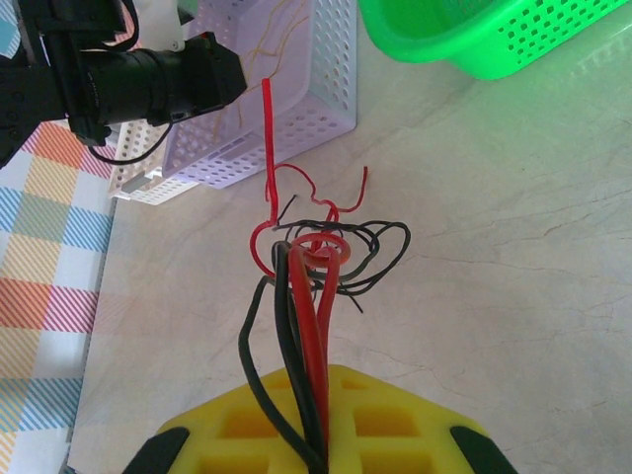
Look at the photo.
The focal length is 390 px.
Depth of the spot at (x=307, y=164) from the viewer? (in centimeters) Approx. 43 cm.
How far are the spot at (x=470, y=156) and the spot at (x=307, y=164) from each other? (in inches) Approx. 7 in.
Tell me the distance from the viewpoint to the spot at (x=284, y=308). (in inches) Approx. 3 in.
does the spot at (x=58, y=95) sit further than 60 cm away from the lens No.
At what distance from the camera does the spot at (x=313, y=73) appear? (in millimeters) Approx. 334 mm.
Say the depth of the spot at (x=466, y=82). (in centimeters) Approx. 31 cm.
